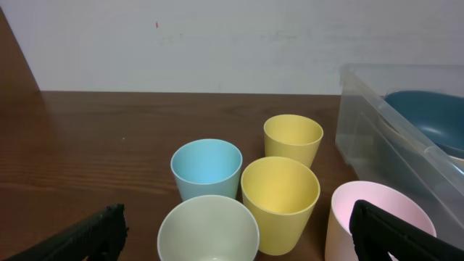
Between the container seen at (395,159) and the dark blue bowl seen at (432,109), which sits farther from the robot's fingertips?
the dark blue bowl
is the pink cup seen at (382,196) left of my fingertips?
no
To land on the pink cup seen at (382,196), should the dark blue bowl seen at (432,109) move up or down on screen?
down
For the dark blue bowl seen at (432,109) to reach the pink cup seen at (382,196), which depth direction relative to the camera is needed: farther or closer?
closer
